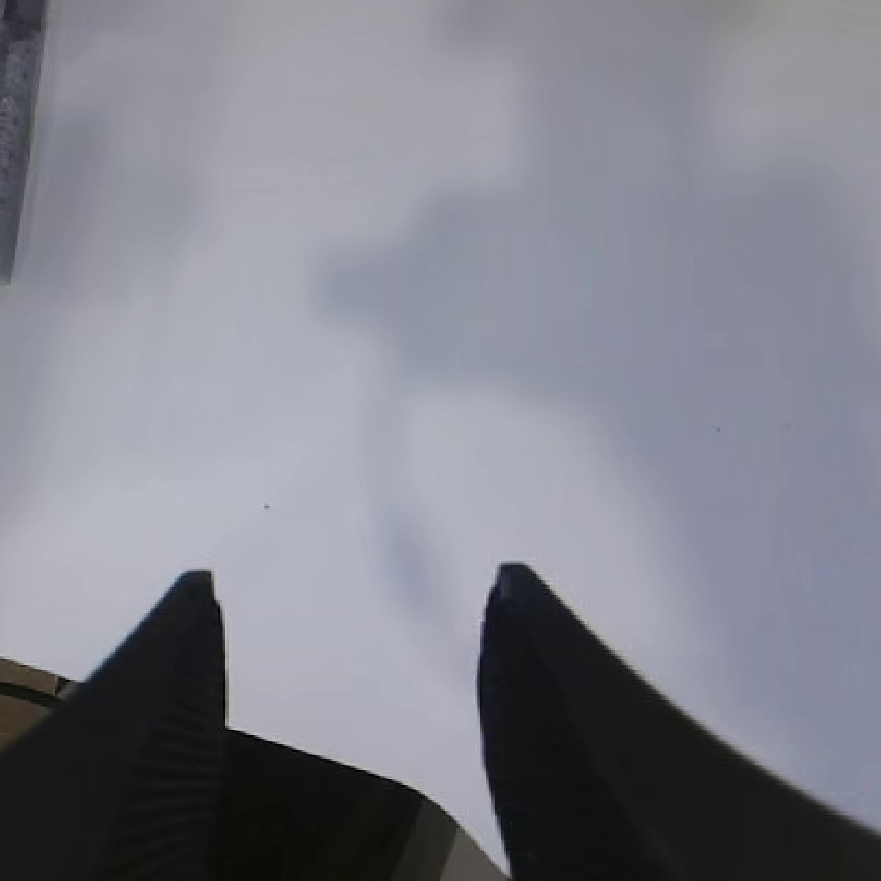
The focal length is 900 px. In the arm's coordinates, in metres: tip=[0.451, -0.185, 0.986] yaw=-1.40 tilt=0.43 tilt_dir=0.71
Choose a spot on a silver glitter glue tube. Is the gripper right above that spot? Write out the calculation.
Silver glitter glue tube: at (6, 133)
Going straight down, the gripper lands at: (469, 440)
Gap right in the image ~ -0.179 m
Gap up in the image ~ 0.116 m
Image right, in the arm's axes = (cos(yaw), sin(yaw)) = (cos(-1.40), sin(-1.40)) = (0.170, -0.985)
Image up, in the arm's axes = (-sin(yaw), cos(yaw)) = (0.985, 0.170)
Move = gap right * image right + gap up * image up = -0.179 * (0.170, -0.985) + 0.116 * (0.985, 0.170) = (0.084, 0.196) m
Target = tip + move = (0.451, -0.185) + (0.084, 0.196) = (0.535, 0.011) m
Length of the move = sqrt(0.084**2 + 0.196**2) = 0.213 m
Lined up (within 0.02 m)? 0.213 >= 0.02, so no
